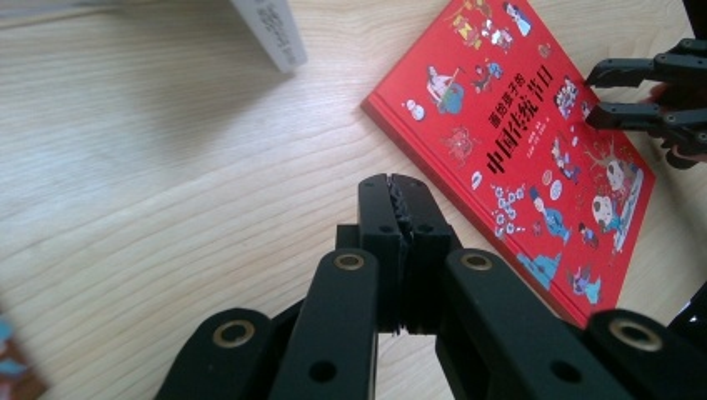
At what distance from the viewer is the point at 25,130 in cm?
14.2

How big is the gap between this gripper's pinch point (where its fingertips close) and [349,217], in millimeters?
86

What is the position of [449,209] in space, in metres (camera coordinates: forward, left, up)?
(0.229, -0.060, -0.006)

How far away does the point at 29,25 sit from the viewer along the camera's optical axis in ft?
0.483

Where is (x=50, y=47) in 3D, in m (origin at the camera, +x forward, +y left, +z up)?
(0.149, 0.126, 0.063)

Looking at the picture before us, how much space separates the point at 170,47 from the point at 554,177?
0.257m

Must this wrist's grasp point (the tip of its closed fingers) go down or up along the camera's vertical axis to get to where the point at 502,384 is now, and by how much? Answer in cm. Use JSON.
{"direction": "down", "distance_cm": 1.9}

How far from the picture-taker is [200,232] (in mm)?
165

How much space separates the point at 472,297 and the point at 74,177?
161mm

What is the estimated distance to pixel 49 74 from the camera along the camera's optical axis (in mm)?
148

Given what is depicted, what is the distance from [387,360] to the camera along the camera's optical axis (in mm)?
197

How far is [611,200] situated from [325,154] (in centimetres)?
24.4

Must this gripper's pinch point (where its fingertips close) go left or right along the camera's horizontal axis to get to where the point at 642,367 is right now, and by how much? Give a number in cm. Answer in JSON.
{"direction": "right", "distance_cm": 3.1}

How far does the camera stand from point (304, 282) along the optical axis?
0.183m

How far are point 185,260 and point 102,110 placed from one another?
7.4 centimetres

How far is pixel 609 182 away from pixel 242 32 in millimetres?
297

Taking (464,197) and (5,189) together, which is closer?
(5,189)

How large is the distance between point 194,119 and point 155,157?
0.025m

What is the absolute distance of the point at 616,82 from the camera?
290mm

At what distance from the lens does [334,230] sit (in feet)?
0.634

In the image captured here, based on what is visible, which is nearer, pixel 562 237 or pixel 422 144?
pixel 422 144

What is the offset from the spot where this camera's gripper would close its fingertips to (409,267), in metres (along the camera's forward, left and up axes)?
(-0.035, -0.002, -0.007)

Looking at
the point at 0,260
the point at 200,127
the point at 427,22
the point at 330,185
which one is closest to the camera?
the point at 0,260

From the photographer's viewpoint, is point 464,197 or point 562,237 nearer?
point 464,197

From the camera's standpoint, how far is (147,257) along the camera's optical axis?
6.06 inches

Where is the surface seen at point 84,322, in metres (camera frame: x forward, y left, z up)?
(0.142, 0.106, -0.048)

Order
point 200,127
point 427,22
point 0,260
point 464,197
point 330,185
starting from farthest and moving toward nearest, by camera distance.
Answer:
point 427,22 > point 464,197 > point 330,185 > point 200,127 > point 0,260
